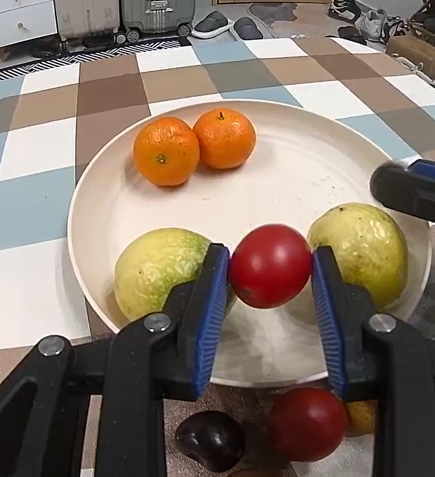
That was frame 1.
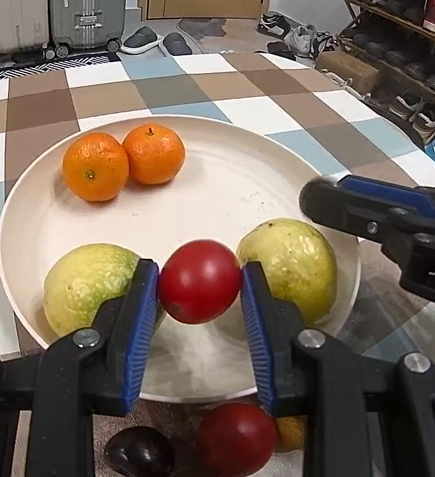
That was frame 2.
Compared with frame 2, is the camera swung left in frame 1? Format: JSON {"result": "yes"}
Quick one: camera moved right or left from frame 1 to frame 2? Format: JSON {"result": "right"}
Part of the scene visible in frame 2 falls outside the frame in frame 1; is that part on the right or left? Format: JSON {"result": "right"}
